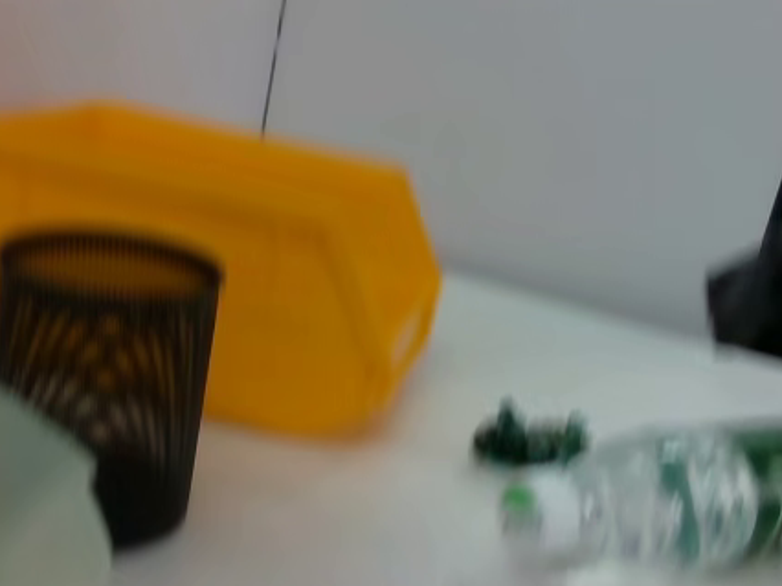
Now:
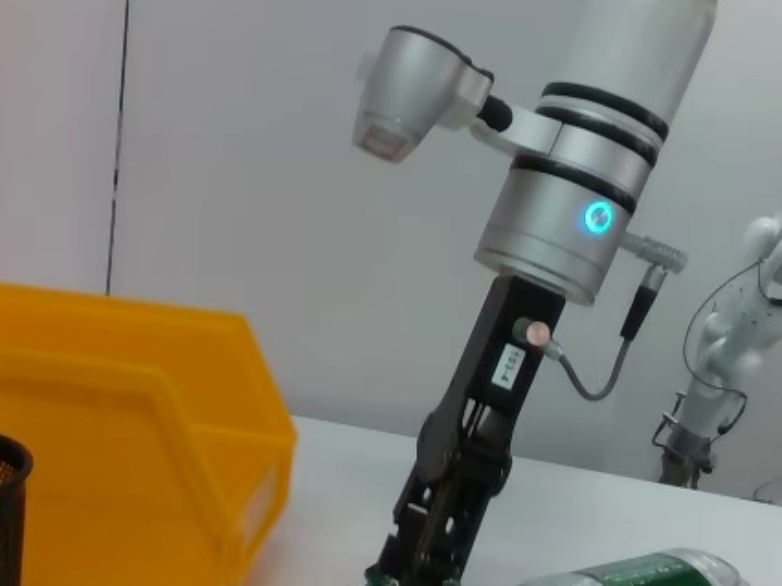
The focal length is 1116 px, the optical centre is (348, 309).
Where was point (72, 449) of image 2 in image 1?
[247, 270]
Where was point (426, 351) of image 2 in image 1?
[568, 213]
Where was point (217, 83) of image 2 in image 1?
out of view
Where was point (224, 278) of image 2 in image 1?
[377, 126]
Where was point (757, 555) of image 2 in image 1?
out of view
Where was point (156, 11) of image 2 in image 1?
out of view
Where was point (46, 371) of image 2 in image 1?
[230, 198]
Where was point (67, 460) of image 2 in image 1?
[242, 279]
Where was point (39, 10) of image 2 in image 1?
out of view
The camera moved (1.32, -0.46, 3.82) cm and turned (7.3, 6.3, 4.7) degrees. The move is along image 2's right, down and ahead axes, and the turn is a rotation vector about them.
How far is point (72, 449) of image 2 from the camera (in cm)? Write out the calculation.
Same point in image 1: (247, 270)
Lens distortion: small
With the camera's turn undone = (247, 270) rotated by (-7.3, -6.3, -4.7) degrees = (124, 427)
Disparity in x = 124 - 72 = 52 px
Pixels from centre = 124 - 348 = -224 px
Depth = (focal length * move right - pixels from centre * move ahead) / disparity = (1116 * 1.32 - (-224) * 3.82) / 52 = (1473.12 - (-855.68)) / 52 = 2328.8 / 52 = 44.8 cm
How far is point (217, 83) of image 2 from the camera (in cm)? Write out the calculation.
Same point in image 1: out of view, so can't triangulate
Estimated depth ≈ 84.9 cm
